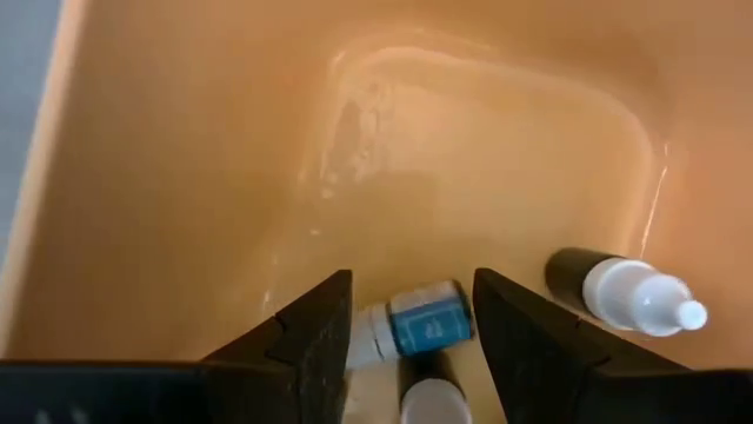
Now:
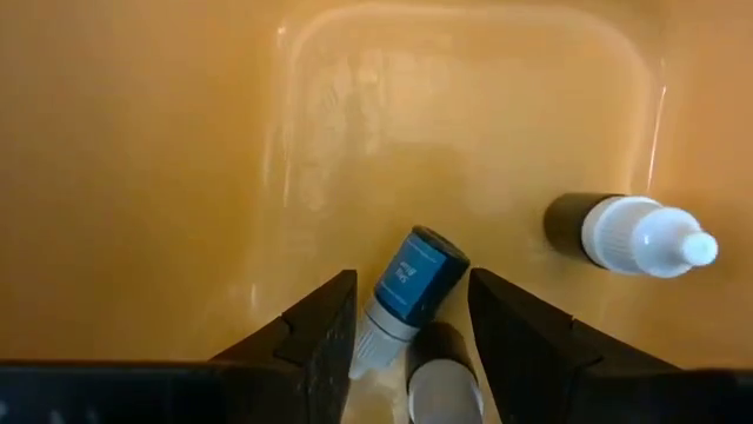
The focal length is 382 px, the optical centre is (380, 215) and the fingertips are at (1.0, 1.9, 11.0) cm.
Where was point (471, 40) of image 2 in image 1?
[491, 92]
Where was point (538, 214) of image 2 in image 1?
[539, 262]
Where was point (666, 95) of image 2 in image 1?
[665, 176]
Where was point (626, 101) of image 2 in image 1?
[630, 174]
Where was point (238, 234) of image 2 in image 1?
[259, 241]
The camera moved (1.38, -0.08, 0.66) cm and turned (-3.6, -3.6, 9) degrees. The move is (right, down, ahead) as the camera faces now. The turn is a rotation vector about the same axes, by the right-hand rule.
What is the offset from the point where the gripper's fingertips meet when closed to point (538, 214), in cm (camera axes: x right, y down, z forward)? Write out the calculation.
In image 1: (539, 262)
Lens distortion: small
With the camera's turn undone = (539, 262) rotated by (3.6, 3.6, -9) degrees = (571, 211)
Shift in x = 571 − 538 = 33 px
Pixels from centre = 571 − 380 = 191 px
Depth = (focal length × move right − pixels from centre × move ahead) ÷ shift = (382 × 1.38 − 191 × 0.66) ÷ 33 = (527.16 − 126.06) ÷ 33 = 401.1 ÷ 33 = 12.2 cm
Right of the camera = (x − centre x) × depth ÷ focal length = (538 − 380) × 12.2 ÷ 382 = 5.0 cm
Down from the camera = (y − centre y) × depth ÷ focal length = (214 − 215) × 12.2 ÷ 382 = 0.0 cm
From the fingertips = (right, down, depth) − fingertips = (5.0, 0.0, 12.2) − (1.0, 1.9, 11.0) = (4.0, -1.9, 1.2) cm
Between the fingers? no
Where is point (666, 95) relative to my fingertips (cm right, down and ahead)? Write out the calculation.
In image 1: (665, 176)
Lens distortion: small
With the camera's turn undone = (665, 176) rotated by (3.6, 3.6, -9) degrees = (696, 100)
Shift in x = 696 − 666 = 30 px
Pixels from centre = 696 − 380 = 316 px
Depth = (focal length × move right − pixels from centre × move ahead) ÷ shift = (382 × 1.38 − 316 × 0.66) ÷ 30 = (527.16 − 208.56) ÷ 30 = 318.6 ÷ 30 = 10.6 cm
Right of the camera ≈ 8.1 cm
Down from the camera ≈ -3.4 cm
From the fingertips = (right, down, depth) − fingertips = (8.1, -3.4, 10.6) − (1.0, 1.9, 11.0) = (7.1, -5.3, -0.4) cm
Between the fingers? no
